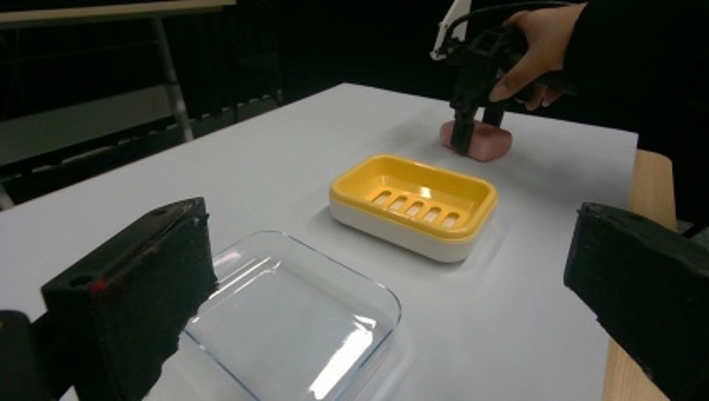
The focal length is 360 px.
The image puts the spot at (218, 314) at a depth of 9.6 inches.
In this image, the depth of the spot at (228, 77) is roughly 93.9 inches.
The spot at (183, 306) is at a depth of 3.1 inches.
